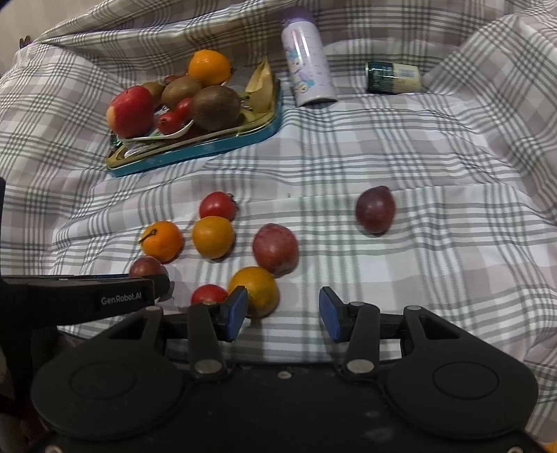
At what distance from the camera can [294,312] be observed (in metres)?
0.20

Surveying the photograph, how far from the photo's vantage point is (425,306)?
0.18 meters

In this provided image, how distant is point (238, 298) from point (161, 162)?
1.036ft

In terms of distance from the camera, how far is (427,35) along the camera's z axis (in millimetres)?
295

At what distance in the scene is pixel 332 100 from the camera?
1.201ft

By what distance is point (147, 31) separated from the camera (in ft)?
1.07

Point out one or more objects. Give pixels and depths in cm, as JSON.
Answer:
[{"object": "small dark plum", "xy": [375, 209], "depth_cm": 21.5}]

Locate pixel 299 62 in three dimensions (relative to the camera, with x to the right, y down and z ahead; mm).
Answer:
(19, -262, 350)

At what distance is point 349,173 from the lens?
0.28 metres

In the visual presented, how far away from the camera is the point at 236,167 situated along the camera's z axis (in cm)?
30.6

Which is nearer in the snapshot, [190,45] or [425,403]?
[425,403]

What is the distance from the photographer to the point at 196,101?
0.29 meters

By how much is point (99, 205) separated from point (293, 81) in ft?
1.22

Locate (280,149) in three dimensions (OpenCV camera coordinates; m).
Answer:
(-0.008, -0.097, 0.311)

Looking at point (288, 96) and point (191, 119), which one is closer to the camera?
point (191, 119)

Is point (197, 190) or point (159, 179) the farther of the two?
point (159, 179)

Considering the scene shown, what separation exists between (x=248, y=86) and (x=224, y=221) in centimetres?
21.5

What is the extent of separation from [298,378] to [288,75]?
491 millimetres
